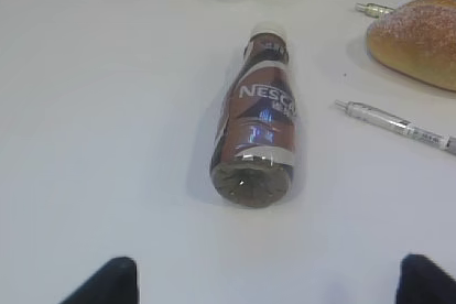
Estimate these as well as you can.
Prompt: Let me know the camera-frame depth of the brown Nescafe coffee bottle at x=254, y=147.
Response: approximately 352 millimetres

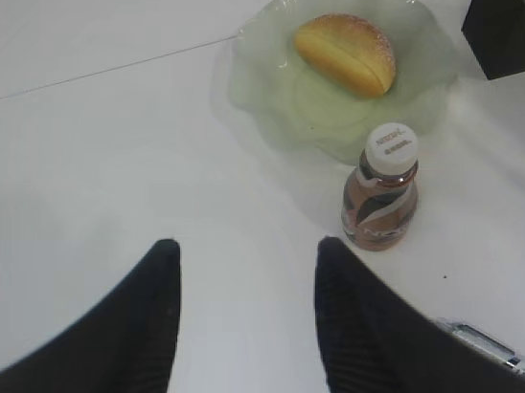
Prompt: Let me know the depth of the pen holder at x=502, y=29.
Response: approximately 441 millimetres

